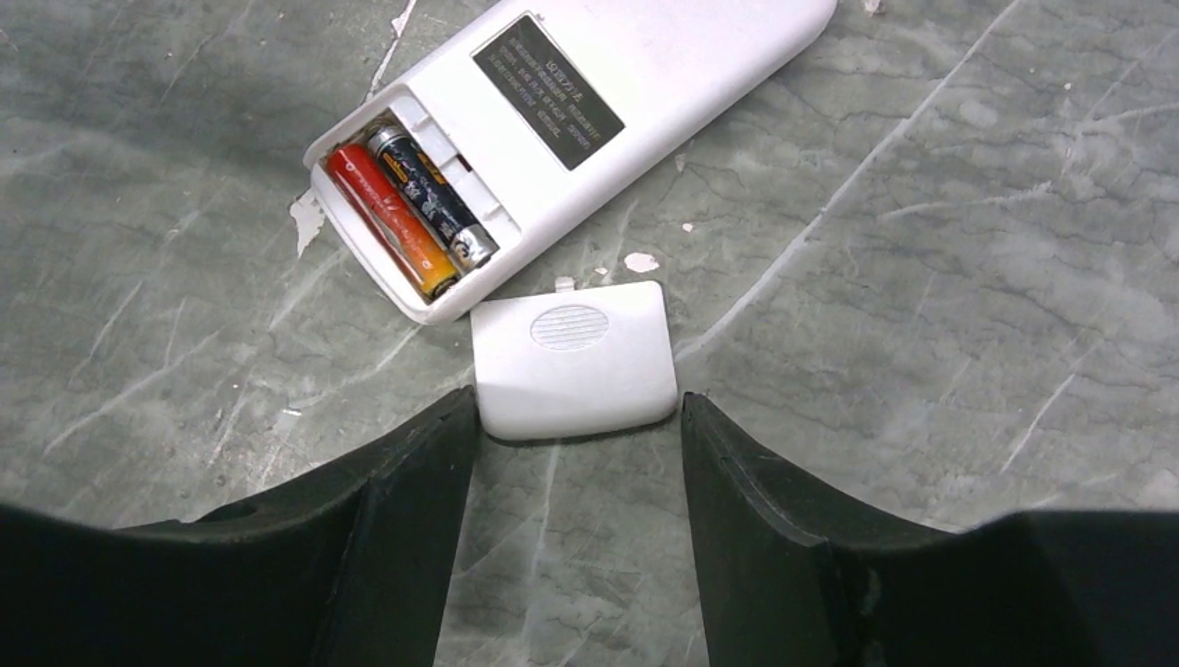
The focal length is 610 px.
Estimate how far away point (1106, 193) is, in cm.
15.7
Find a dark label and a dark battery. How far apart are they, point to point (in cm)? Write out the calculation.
Dark label: pixel (530, 70), depth ≈ 14.2 cm
Dark battery: pixel (415, 174), depth ≈ 14.5 cm
Difference across the image ≈ 3.7 cm
Depth difference = 14.5 - 14.2 = 0.3 cm
Total distance = sqrt(difference across the image^2 + depth difference^2) = sqrt(3.7^2 + 0.3^2) = 3.7 cm
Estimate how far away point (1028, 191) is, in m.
0.16
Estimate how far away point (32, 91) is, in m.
0.16
